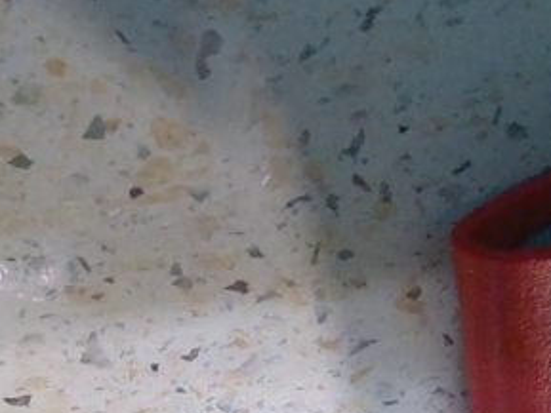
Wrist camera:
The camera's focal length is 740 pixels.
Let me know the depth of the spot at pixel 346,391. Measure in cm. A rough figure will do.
10
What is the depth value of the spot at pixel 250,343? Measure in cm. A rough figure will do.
9
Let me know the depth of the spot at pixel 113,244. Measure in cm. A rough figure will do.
8
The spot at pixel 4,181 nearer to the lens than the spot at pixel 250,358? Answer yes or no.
Yes
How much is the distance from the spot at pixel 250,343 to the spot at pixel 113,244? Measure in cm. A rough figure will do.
2
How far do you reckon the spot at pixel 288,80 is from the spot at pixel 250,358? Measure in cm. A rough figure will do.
4
